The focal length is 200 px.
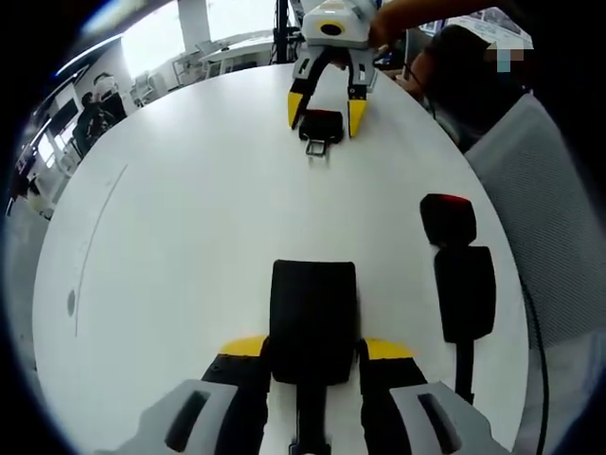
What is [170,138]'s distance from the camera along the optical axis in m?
0.252

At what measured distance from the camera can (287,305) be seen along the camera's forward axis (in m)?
0.111

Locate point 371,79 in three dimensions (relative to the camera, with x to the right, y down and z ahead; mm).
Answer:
(70, -194, 174)

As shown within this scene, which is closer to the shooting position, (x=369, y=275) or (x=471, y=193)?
(x=369, y=275)

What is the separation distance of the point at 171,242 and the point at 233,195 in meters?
0.079

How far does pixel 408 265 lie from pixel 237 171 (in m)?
0.196

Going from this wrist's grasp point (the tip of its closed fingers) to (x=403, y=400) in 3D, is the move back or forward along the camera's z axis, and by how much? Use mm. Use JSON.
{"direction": "back", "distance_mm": 68}

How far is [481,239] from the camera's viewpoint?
16.5cm

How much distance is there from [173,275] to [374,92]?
44.7cm

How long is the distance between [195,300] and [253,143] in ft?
0.631

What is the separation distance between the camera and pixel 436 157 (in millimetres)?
218

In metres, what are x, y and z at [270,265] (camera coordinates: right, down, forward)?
(-0.033, 0.019, 0.153)

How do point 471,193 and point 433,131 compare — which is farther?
point 433,131

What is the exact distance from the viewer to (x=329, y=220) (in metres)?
0.171

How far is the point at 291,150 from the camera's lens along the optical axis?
0.214 metres

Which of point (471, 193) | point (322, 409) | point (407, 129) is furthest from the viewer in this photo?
point (407, 129)

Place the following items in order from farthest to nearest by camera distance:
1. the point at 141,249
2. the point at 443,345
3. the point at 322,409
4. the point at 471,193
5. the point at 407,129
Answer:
the point at 407,129
the point at 471,193
the point at 141,249
the point at 443,345
the point at 322,409

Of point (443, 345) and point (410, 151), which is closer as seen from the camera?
point (443, 345)

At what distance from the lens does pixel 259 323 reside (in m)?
0.133

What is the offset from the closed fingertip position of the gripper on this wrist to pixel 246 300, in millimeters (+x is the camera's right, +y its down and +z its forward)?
(-54, -14, 25)

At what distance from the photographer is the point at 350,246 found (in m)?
0.160

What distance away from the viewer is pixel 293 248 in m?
0.160

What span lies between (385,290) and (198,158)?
263mm

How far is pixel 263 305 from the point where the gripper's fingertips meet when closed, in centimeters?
4.8

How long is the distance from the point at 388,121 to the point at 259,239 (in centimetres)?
25.7

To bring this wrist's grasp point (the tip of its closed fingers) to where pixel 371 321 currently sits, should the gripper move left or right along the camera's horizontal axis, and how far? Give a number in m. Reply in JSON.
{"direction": "right", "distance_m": 0.039}

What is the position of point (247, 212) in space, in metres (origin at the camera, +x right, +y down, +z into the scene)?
(-0.060, -0.026, 0.175)
